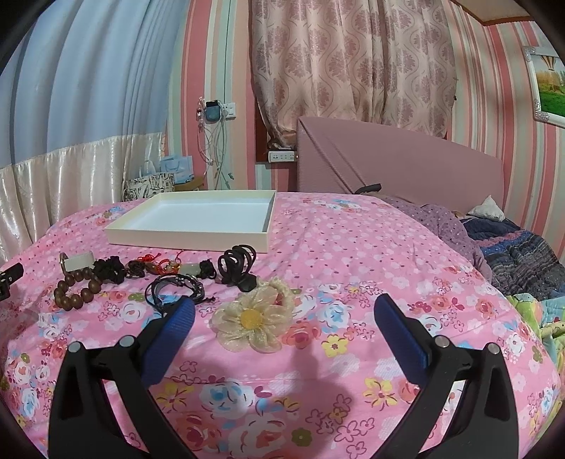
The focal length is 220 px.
Tell me the distance from the viewpoint to pixel (367, 59).
878 mm
Ranking pixel (278, 202) and pixel (450, 158) by distance from the camera, which comes out farther?
pixel (450, 158)
What depth would a depth sensor at the camera report for pixel (326, 145)?
1064 mm
